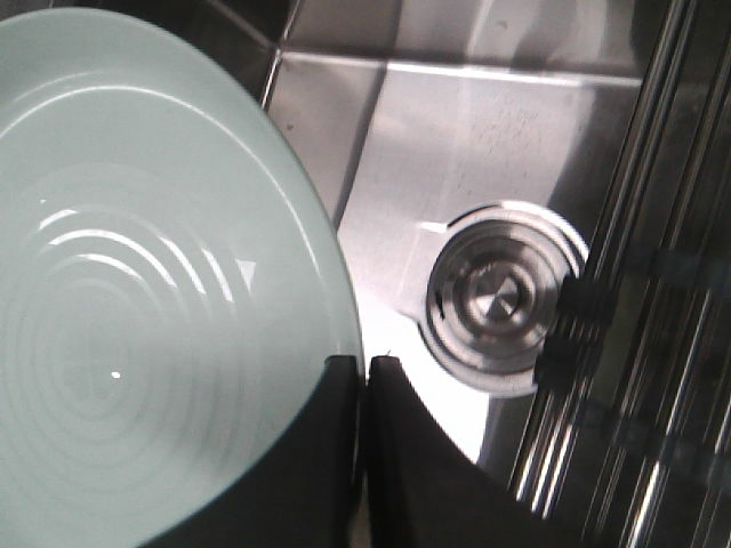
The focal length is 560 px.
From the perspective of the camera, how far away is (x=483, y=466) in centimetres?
37.8

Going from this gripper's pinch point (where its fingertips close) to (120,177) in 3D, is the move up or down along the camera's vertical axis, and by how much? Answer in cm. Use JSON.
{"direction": "up", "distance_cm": 5.2}

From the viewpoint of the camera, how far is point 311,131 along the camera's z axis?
52.0 centimetres

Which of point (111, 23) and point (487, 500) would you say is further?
point (111, 23)

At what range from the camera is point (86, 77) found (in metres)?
0.157

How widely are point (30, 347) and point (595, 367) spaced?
190 millimetres

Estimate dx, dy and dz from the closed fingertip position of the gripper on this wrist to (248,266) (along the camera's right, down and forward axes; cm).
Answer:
(-3.1, -2.7, 2.8)

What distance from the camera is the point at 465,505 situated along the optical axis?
0.219ft

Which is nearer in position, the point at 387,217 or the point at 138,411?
the point at 138,411

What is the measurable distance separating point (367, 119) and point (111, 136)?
344 mm

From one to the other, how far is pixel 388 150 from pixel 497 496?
0.412 meters

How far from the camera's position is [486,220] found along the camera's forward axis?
409 mm

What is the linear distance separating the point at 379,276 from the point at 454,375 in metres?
0.098

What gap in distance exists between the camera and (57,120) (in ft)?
0.535

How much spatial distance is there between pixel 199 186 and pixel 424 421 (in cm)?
9.4

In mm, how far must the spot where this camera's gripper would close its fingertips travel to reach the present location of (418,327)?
311

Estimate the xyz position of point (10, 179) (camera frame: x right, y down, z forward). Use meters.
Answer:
(-0.104, -0.022, 0.168)

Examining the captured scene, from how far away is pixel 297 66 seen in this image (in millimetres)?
523

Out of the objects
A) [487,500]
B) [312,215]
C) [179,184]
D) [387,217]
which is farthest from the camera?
[387,217]

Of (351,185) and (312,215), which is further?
(351,185)

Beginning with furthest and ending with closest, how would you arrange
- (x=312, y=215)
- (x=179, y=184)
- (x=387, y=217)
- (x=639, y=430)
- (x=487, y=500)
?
(x=387, y=217)
(x=639, y=430)
(x=179, y=184)
(x=312, y=215)
(x=487, y=500)

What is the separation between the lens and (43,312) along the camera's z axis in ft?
0.545

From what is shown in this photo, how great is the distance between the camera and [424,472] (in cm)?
7.5

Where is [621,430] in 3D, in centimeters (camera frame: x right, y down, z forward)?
(10.1, 7.0, 22.5)

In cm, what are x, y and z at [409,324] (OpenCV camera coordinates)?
(3.3, 5.4, 43.2)

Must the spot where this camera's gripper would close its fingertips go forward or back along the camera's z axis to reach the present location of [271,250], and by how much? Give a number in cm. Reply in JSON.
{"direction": "forward", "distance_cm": 2.5}
